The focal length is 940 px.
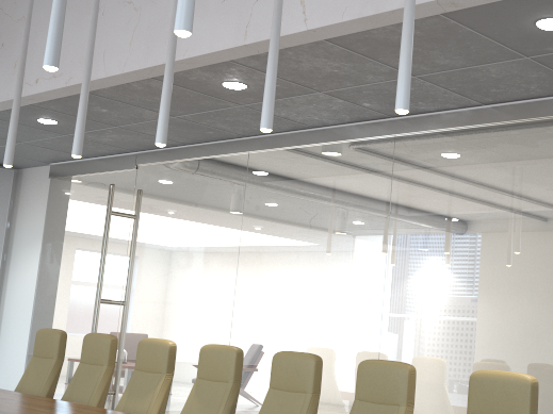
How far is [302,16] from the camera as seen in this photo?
6242mm

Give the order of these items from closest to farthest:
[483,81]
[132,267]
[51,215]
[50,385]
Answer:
[483,81]
[50,385]
[132,267]
[51,215]

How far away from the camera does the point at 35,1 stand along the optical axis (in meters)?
9.10

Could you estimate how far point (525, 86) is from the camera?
6.99 m

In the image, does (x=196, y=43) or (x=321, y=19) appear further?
(x=196, y=43)

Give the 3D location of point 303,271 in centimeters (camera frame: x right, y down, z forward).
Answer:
(26, 61, 898)

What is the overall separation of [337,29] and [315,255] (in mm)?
3229

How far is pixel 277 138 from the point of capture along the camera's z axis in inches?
375

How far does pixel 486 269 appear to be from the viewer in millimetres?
7435

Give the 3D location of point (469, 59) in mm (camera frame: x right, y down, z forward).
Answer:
(1340, -1031, 6463)

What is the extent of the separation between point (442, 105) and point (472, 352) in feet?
6.72

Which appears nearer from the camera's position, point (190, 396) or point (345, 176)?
point (190, 396)

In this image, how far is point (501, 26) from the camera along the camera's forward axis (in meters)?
5.74

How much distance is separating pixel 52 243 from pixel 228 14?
6451mm

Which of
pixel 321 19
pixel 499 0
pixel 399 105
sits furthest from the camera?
pixel 321 19

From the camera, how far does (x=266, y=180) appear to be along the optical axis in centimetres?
958

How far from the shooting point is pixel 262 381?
30.1ft

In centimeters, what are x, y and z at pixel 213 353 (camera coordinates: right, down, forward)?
(-45, 107, 696)

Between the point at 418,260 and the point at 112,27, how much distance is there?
10.6ft

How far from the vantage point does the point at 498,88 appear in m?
7.12

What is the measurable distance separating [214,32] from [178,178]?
3.94 metres

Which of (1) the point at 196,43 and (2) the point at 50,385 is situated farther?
(2) the point at 50,385

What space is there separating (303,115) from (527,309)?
2801mm
